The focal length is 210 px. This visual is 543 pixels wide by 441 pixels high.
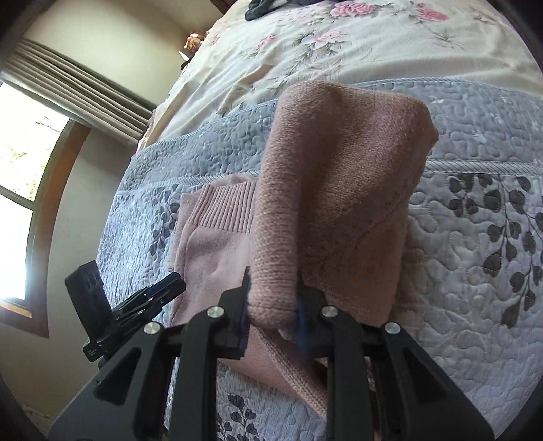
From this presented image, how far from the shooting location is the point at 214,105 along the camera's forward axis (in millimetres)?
466

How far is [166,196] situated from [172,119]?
37.9cm

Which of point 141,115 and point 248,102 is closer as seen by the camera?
point 248,102

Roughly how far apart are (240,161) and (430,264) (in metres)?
0.338

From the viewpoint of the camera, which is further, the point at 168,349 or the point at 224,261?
the point at 224,261

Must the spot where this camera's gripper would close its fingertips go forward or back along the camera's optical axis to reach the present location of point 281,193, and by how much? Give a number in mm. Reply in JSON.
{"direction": "back", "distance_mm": 27}

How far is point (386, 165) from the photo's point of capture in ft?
0.352

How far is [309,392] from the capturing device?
8.1cm

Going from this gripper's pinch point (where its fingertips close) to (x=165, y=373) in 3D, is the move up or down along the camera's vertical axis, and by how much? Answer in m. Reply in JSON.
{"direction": "down", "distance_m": 0.021}

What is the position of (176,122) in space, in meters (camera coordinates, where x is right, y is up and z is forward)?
(-0.307, 0.322, 0.567)

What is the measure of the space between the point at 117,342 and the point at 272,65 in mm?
613

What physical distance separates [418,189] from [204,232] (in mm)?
300

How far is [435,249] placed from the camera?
0.545 ft

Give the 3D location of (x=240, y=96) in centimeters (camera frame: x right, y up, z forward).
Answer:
(-7.3, 29.9, 42.4)

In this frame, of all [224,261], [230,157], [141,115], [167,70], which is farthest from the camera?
[167,70]

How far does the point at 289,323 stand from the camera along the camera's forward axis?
0.277 feet

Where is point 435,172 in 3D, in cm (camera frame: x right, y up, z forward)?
(19.1, 5.8, 18.2)

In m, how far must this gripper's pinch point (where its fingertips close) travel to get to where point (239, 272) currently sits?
0.151

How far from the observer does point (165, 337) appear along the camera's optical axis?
2.65 inches

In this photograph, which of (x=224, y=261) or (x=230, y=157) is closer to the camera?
(x=224, y=261)

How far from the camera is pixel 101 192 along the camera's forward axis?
1008 mm

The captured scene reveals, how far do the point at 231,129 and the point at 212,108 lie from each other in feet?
0.539

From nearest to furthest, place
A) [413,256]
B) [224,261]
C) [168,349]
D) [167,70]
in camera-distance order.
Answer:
1. [168,349]
2. [413,256]
3. [224,261]
4. [167,70]

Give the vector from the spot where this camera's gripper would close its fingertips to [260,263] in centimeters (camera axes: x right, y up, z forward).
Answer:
(-0.7, 1.7, -3.1)

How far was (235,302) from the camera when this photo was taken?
8.8 centimetres

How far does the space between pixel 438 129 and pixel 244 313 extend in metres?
0.295

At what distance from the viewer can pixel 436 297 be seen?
0.148 m
